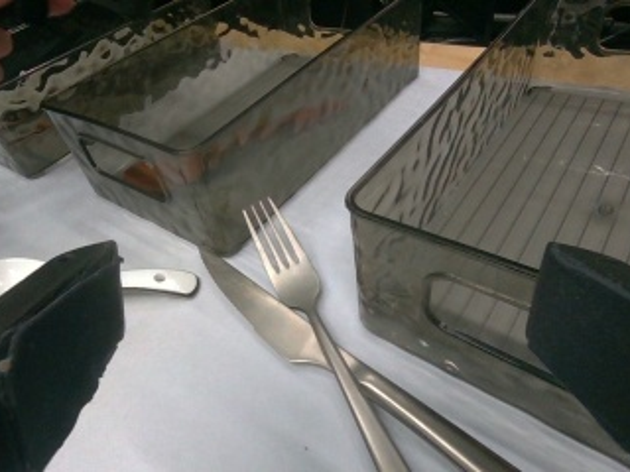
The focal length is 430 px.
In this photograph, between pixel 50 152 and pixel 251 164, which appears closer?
pixel 251 164

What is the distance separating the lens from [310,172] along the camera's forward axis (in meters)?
0.289

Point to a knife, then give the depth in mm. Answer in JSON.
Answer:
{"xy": [258, 295], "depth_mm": 224}

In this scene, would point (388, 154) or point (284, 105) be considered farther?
point (284, 105)

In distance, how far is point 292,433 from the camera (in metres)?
0.175

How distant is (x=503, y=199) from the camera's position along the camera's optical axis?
0.255 metres

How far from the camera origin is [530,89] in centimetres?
33.5

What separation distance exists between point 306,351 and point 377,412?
0.135 ft

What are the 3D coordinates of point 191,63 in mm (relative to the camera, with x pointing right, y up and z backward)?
(-106, 148, -358)

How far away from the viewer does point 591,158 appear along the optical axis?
272mm

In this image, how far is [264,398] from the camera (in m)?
0.187

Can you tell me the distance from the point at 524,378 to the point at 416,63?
29.1cm

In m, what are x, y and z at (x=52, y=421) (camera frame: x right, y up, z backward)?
(-0.040, -0.028, -0.061)

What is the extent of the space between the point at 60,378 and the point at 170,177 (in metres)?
0.168

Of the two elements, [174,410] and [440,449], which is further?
[174,410]

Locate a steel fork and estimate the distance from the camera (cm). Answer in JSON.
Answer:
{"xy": [298, 286], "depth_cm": 22.3}

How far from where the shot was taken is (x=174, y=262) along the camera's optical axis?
0.833 feet

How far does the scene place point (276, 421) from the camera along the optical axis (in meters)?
0.179

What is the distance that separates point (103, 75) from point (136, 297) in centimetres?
17.2
